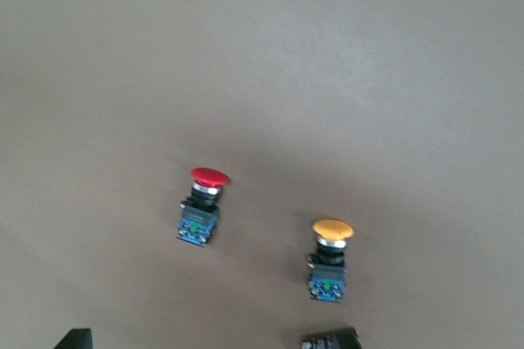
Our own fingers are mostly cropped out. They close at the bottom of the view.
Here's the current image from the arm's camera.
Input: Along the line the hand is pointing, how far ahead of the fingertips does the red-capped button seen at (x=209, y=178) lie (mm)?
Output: Around 266 mm to go.
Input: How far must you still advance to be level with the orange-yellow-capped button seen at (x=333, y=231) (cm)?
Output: Looks like 24.3 cm.
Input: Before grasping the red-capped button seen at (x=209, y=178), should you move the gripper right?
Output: no
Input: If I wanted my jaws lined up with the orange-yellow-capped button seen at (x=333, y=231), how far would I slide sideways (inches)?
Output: It's 4.0 in to the right.
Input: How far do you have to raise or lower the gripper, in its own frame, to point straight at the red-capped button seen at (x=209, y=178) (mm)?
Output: It's 45 mm up.
